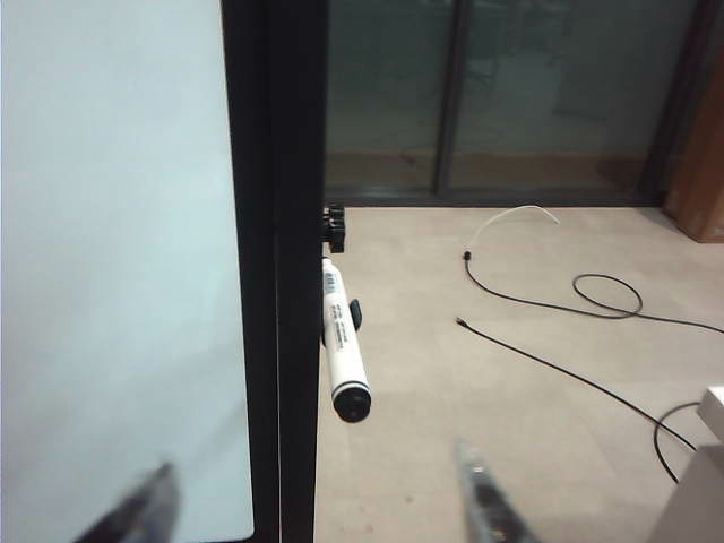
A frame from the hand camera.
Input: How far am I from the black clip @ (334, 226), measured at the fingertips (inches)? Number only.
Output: 5.4
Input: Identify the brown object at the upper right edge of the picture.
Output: It looks like a brown cardboard box.
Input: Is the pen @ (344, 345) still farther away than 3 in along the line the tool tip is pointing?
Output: Yes.
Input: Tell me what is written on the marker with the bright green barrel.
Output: The marker's barrel is white, not green.
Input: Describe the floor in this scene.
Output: A pale beige, smooth-looking floor.
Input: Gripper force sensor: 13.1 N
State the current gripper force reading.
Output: The gripper force reading is 13.1 N.
